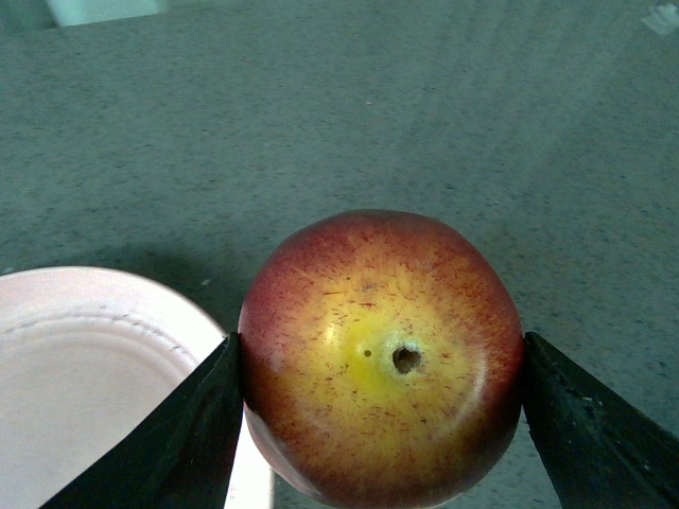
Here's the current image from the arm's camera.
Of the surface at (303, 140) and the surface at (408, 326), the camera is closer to the surface at (408, 326).
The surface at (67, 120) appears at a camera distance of 12.5 in.
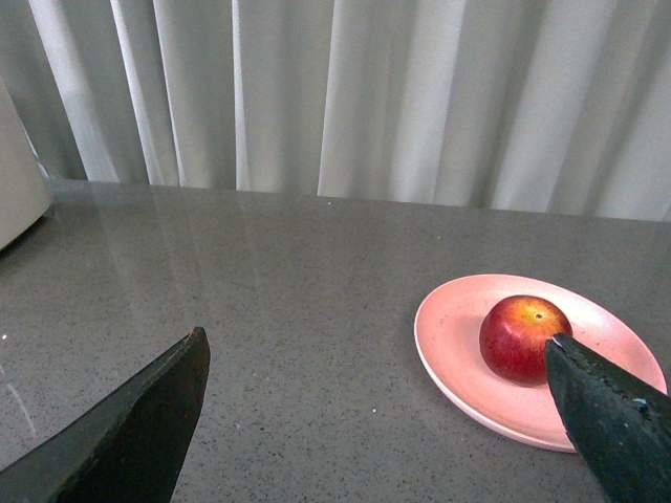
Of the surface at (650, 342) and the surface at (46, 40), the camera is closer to the surface at (650, 342).
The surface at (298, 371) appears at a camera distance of 15.9 in.
